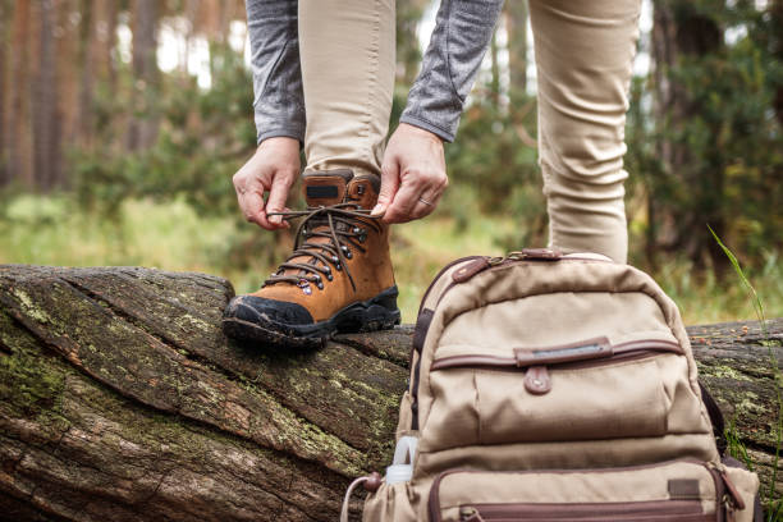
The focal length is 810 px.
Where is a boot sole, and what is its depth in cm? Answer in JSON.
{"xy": [323, 329], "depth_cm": 92.9}
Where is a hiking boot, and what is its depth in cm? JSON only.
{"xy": [325, 270], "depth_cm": 95.3}
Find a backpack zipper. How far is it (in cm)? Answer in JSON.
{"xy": [571, 363], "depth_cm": 80.0}
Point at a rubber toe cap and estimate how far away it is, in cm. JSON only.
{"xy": [268, 311], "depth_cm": 86.0}
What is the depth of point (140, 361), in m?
0.88
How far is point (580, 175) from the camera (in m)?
1.15
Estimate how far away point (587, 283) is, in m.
0.83
